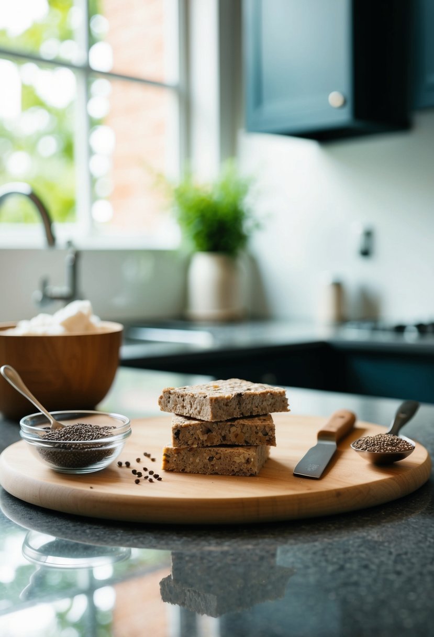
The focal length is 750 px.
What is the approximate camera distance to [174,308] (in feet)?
12.0

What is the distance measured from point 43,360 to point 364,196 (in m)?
2.38

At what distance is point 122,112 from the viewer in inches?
143

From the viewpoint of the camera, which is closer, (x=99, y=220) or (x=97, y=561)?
(x=97, y=561)

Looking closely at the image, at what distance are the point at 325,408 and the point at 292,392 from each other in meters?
0.21

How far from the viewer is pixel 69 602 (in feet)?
1.80

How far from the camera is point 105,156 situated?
3.55 m

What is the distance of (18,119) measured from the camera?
312 centimetres

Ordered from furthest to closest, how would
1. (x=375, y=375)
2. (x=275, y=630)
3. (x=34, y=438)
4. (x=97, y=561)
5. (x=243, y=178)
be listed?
(x=243, y=178) → (x=375, y=375) → (x=34, y=438) → (x=97, y=561) → (x=275, y=630)

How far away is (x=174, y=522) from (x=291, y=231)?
2.97 m

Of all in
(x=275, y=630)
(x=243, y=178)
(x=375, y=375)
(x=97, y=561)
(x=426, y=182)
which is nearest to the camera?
(x=275, y=630)

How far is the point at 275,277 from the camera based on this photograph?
3699 millimetres

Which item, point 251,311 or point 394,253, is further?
point 251,311

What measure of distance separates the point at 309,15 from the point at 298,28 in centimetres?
7

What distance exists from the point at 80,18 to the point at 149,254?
1.08 m

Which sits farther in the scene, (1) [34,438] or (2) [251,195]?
(2) [251,195]

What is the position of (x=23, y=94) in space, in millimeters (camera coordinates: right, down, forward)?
(-821, -949, 3162)

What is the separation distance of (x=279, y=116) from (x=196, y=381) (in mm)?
1774

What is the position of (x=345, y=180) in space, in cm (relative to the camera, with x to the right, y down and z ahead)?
(58, -62, 336)

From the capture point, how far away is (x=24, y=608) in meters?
0.54

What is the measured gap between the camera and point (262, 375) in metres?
2.60

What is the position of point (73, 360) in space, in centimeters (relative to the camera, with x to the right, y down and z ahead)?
(-23, 7, 120)

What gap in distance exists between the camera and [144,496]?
734 millimetres
